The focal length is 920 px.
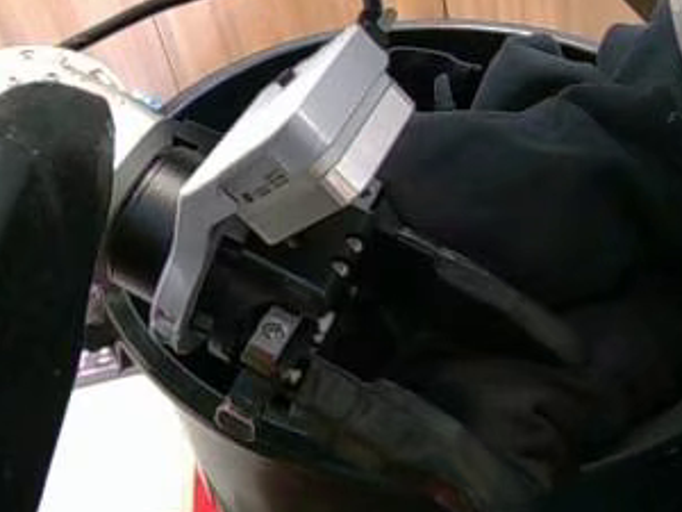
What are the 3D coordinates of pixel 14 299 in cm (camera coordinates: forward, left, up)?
(6.9, 2.4, -0.3)

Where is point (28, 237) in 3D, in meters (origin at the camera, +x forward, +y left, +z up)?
(0.072, 0.025, 0.001)

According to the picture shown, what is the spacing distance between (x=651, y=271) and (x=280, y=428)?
0.488ft

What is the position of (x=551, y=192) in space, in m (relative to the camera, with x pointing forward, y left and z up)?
(0.321, -0.073, 0.023)

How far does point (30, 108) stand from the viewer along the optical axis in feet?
0.274

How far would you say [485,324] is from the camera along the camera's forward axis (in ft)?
0.934

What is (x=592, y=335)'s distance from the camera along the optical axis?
30.4 cm

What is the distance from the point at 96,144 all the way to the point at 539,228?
0.246 meters

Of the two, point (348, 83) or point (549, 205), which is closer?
point (348, 83)

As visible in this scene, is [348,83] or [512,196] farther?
[512,196]

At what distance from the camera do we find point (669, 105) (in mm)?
354

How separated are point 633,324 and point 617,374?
1.11 inches

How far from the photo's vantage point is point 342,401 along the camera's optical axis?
24.8 cm

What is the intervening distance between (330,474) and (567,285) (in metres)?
0.105

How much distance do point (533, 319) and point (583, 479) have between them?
4.7 centimetres

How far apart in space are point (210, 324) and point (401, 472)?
6.4 cm

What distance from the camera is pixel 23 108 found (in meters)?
0.083

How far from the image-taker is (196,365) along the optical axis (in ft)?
1.021

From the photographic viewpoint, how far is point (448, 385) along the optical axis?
0.280m

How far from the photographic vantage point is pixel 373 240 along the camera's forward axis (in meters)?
0.272
